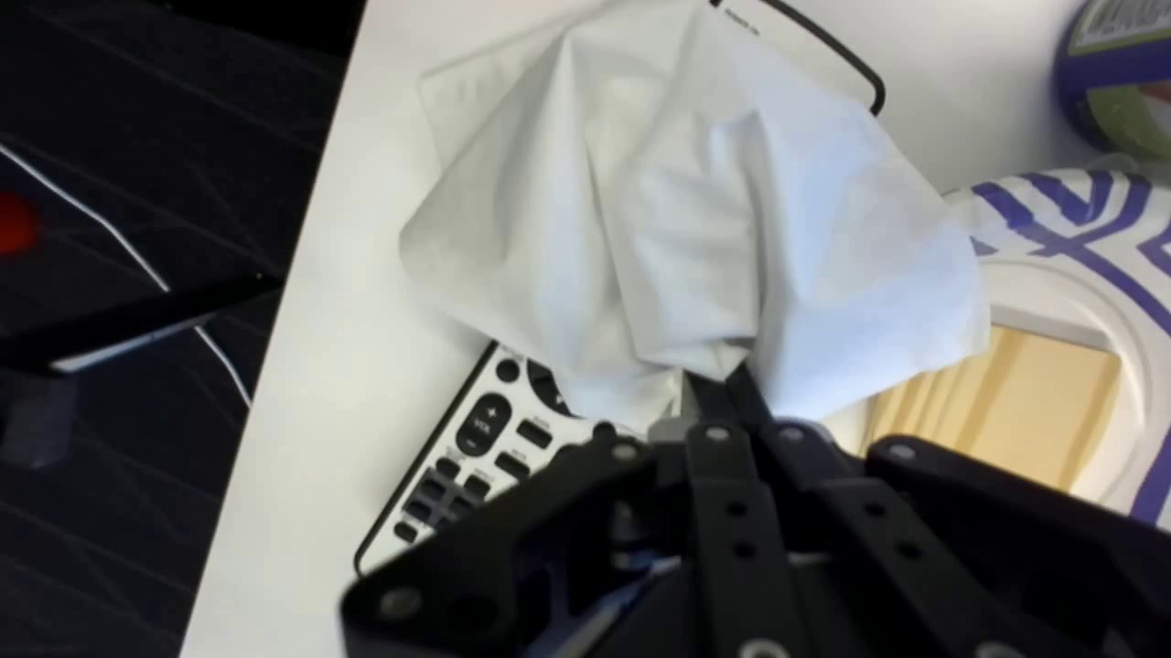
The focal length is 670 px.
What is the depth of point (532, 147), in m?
0.153
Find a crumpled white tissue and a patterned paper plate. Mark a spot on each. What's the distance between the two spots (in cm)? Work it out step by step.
Crumpled white tissue: pixel (685, 210), depth ≈ 15.2 cm
Patterned paper plate: pixel (1053, 214), depth ≈ 17.4 cm
Offset across the image ≈ 9.8 cm
Depth offset = 17.4 - 15.2 = 2.2 cm
Straight-line distance = sqrt(offset across the image^2 + depth offset^2) = sqrt(9.8^2 + 2.2^2) = 10.0 cm
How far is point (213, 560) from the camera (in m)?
0.236
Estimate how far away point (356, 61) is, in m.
0.187
